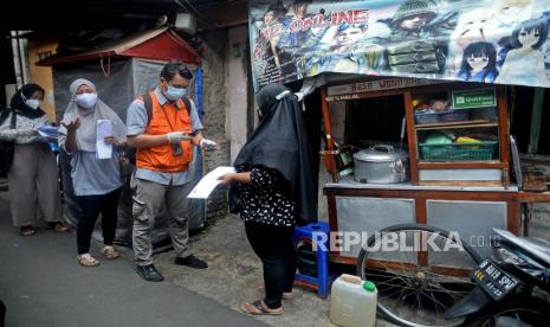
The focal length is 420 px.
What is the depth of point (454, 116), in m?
3.355
